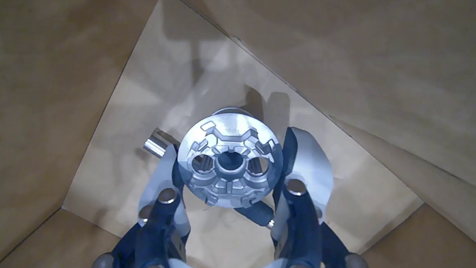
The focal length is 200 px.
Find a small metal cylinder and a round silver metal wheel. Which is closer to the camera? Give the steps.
Small metal cylinder: pixel (156, 143), depth: about 15.3 cm
Round silver metal wheel: pixel (227, 146), depth: about 10.3 cm
Comparison: 10.3 < 15.3
Answer: round silver metal wheel
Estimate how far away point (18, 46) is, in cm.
6.4
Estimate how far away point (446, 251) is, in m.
0.152
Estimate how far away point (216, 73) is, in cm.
14.7
